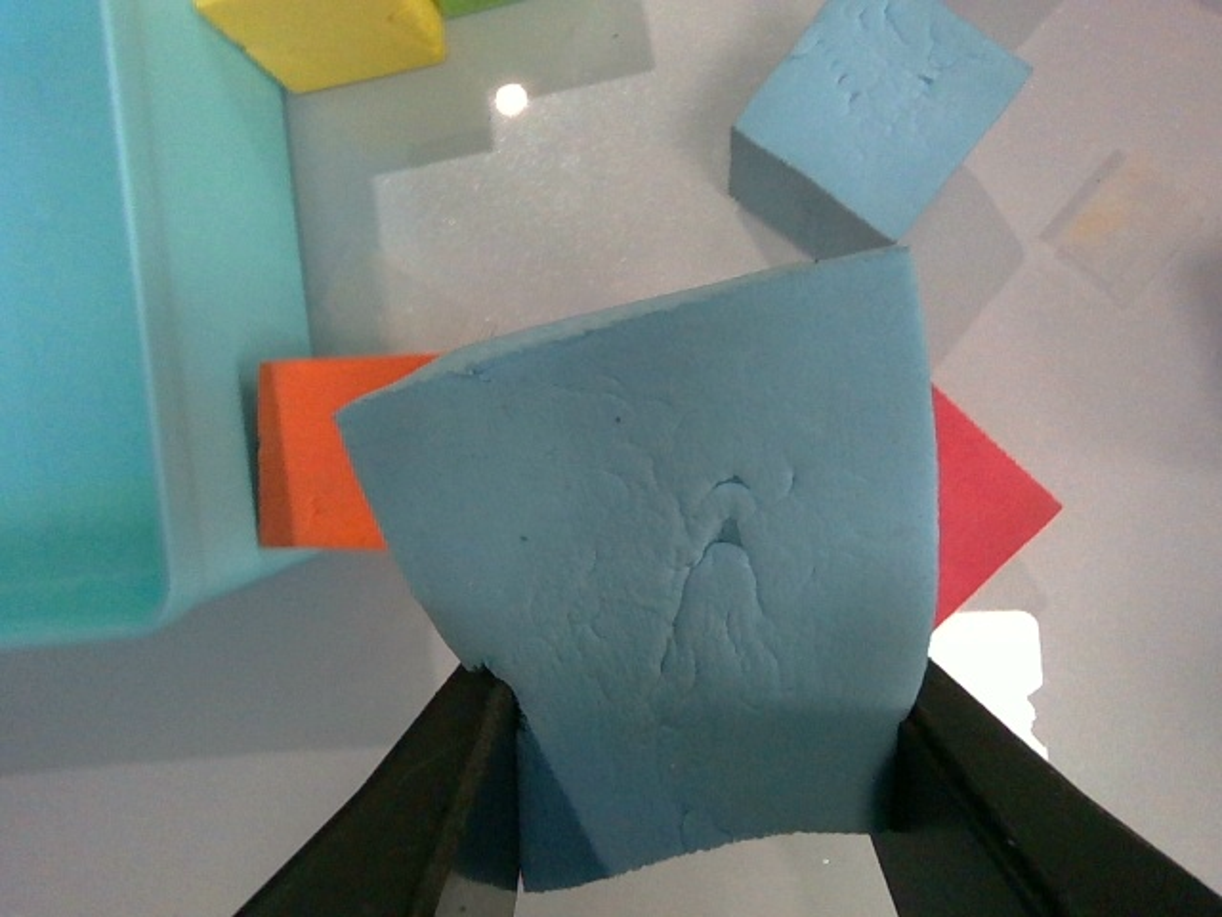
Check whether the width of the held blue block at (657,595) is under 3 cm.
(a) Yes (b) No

(b)

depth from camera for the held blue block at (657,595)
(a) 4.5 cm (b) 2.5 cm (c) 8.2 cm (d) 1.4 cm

(c)

